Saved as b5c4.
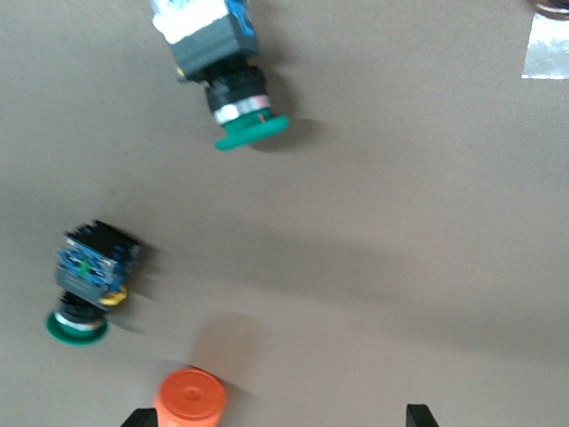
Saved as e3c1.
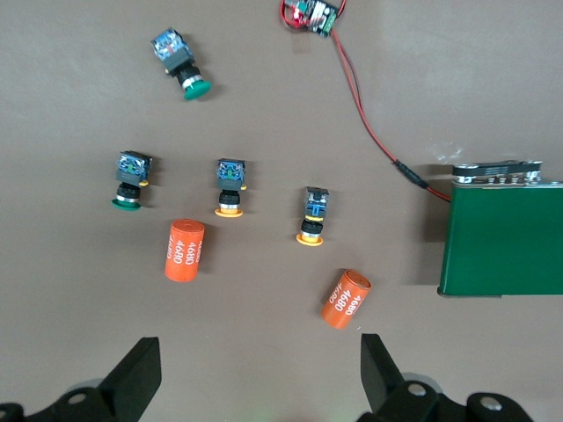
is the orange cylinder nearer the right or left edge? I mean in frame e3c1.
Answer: left
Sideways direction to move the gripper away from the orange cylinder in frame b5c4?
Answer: right
